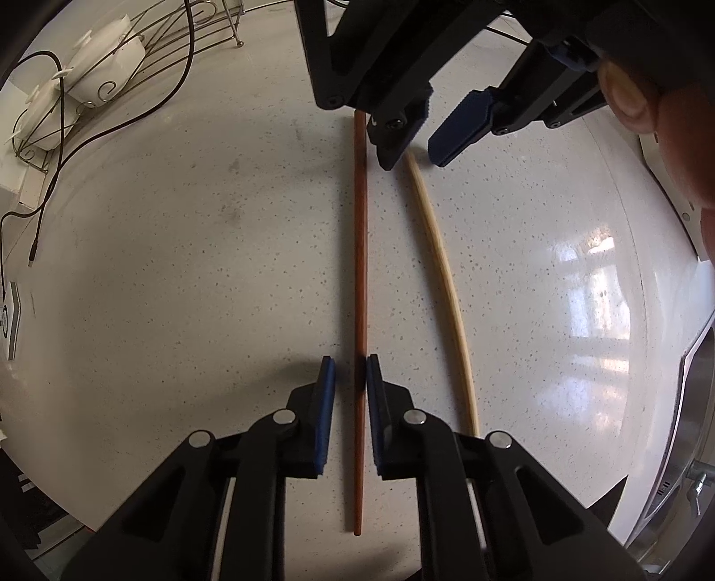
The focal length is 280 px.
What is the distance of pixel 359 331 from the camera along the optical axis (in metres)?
0.13

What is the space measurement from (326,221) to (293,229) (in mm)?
18

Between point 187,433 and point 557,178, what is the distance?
11.58 inches

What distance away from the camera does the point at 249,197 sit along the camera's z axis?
14.0 centimetres

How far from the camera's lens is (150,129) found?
14.6 cm

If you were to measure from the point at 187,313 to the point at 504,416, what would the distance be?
18.9 cm

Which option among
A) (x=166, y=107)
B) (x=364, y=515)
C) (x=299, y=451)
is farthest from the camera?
(x=166, y=107)

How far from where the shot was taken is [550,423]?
12.8cm

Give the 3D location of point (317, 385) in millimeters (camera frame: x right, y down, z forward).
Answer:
(-13, 31, 96)

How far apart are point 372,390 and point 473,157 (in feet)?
0.47

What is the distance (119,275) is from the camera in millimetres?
138

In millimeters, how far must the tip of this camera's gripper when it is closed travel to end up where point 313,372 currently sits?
20

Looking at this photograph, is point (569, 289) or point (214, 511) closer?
point (214, 511)

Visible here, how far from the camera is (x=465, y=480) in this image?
5.0cm

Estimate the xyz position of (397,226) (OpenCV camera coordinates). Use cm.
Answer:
(2.3, -3.8, 13.7)

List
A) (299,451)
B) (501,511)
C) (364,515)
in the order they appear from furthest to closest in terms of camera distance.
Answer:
(364,515) → (299,451) → (501,511)

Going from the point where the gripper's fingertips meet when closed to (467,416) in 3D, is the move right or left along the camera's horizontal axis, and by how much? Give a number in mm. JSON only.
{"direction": "right", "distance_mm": 62}

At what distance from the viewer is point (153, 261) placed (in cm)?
13.8

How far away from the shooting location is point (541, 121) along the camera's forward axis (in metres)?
0.14

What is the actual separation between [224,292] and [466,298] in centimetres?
12.8

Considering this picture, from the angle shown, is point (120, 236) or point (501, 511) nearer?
point (501, 511)

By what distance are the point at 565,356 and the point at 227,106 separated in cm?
28.2

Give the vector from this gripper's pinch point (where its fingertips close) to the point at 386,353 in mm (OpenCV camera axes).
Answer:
(16, -9, 3)

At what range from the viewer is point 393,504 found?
127mm

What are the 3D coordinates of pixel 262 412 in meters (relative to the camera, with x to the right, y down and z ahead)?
(-0.048, 0.059, 0.132)

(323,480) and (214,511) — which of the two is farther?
(323,480)

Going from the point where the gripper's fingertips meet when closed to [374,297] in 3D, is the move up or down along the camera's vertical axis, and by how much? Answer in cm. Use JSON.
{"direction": "up", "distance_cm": 3.6}
